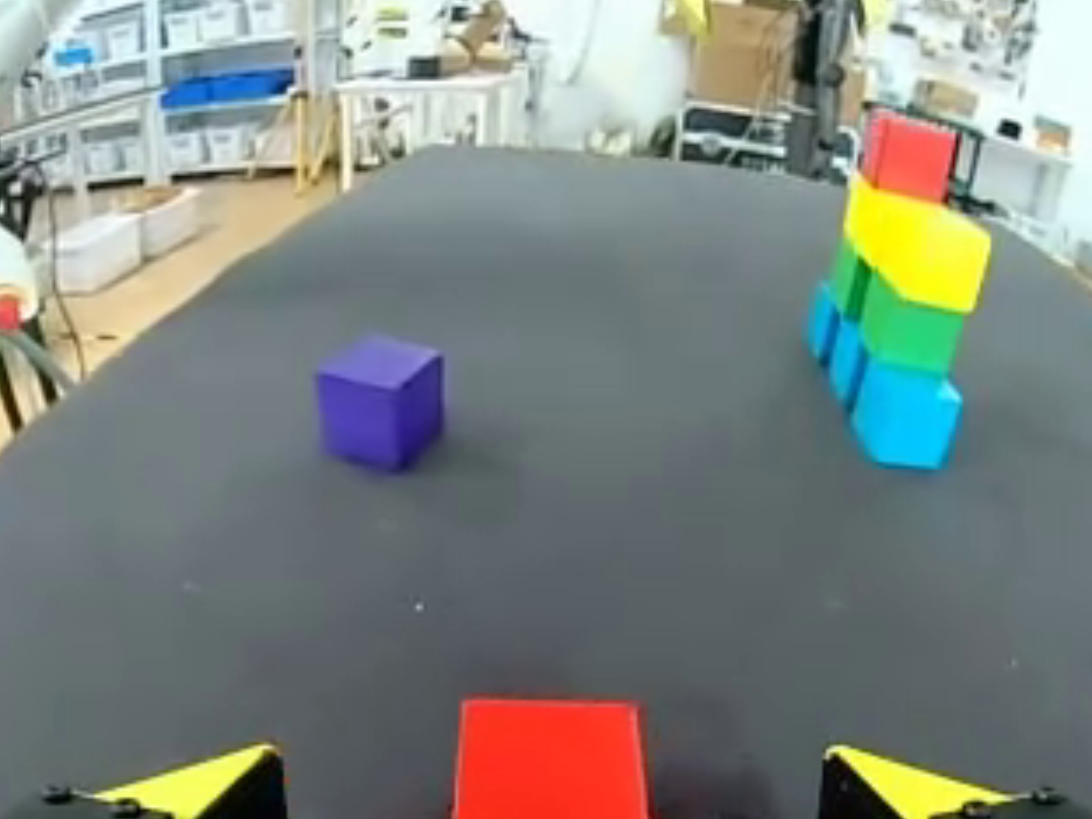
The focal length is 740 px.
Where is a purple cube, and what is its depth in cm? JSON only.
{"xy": [379, 397], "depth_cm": 21.5}
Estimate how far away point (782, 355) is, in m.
0.329
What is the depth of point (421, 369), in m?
0.227
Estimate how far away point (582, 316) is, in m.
0.347
